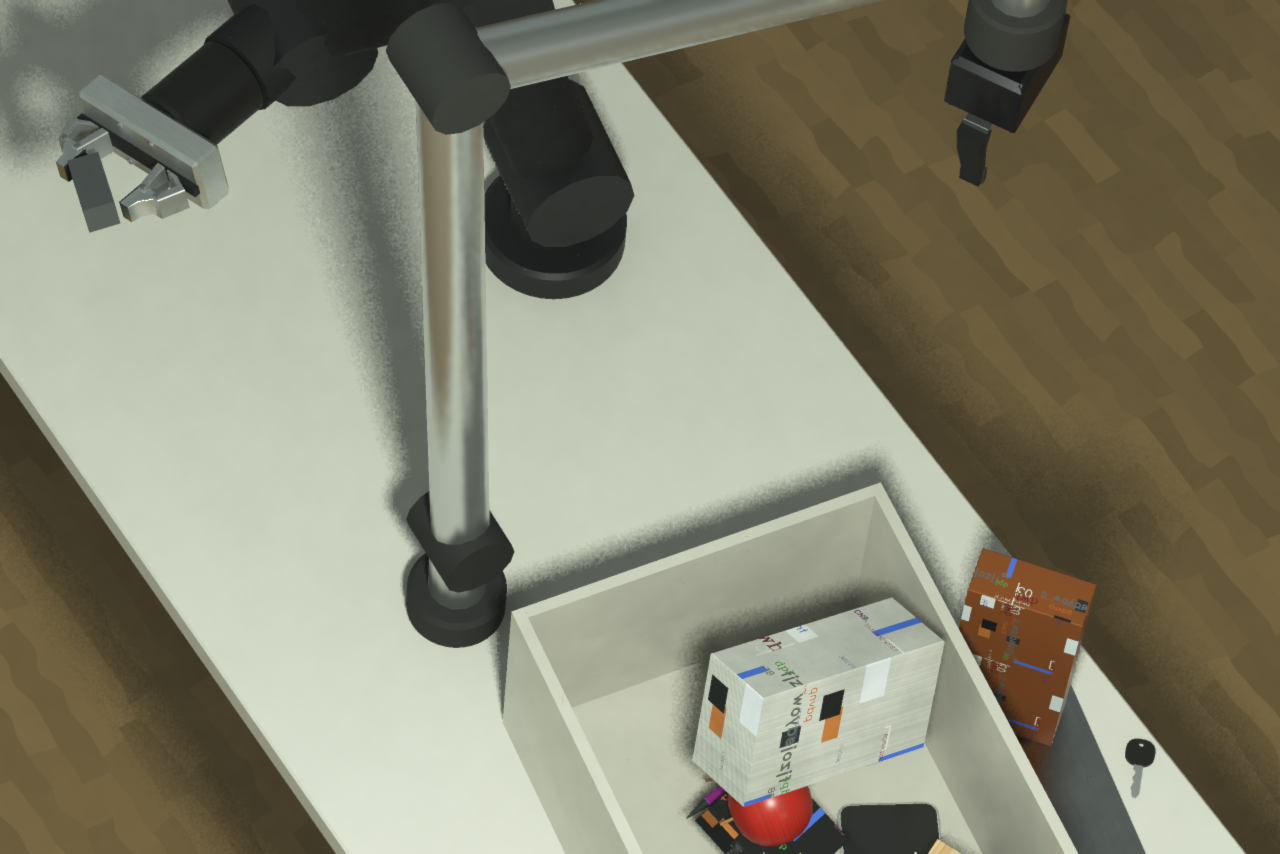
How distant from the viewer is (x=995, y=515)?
502.4 cm

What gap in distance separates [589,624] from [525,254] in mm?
402

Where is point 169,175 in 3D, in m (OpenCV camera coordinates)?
(-0.350, -0.187, 3.978)

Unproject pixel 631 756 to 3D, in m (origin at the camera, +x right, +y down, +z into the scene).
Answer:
(-0.006, 0.250, 4.053)

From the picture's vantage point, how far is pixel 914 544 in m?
4.17

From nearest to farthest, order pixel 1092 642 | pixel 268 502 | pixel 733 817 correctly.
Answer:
pixel 733 817 → pixel 268 502 → pixel 1092 642

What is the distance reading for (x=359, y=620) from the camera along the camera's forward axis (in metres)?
4.10

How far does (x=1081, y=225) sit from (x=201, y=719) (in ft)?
3.31

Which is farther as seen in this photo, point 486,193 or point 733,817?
point 486,193

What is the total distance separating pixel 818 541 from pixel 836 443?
21.4 centimetres

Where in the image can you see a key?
[1139, 760]

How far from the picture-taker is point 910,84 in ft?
17.32

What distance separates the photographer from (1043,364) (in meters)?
5.12

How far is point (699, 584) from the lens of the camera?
3.99 meters

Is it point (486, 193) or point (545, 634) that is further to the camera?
point (486, 193)

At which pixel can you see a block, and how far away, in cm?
(93, 192), 396.9 cm

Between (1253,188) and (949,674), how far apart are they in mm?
1395

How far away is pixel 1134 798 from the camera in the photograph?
13.328 ft

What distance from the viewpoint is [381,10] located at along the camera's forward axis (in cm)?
397.0
